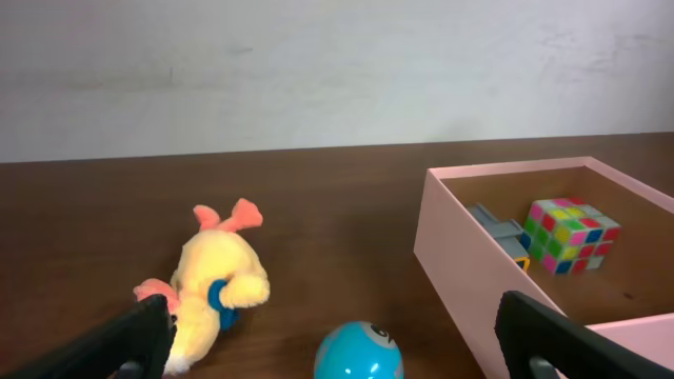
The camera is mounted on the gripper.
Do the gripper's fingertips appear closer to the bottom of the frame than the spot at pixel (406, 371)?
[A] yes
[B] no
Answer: B
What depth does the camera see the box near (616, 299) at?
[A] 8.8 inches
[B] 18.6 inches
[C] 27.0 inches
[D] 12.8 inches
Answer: D
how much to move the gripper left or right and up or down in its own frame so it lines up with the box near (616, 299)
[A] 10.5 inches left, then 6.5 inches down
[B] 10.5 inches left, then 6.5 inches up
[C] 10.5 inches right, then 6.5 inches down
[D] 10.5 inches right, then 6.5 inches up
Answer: C
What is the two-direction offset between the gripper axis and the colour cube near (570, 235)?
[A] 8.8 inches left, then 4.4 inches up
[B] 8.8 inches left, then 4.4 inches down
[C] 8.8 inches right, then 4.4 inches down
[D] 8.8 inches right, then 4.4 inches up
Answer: C
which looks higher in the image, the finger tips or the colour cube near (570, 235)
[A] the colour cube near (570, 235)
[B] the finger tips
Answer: A
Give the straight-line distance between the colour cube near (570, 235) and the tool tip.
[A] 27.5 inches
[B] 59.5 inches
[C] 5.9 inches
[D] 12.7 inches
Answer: D
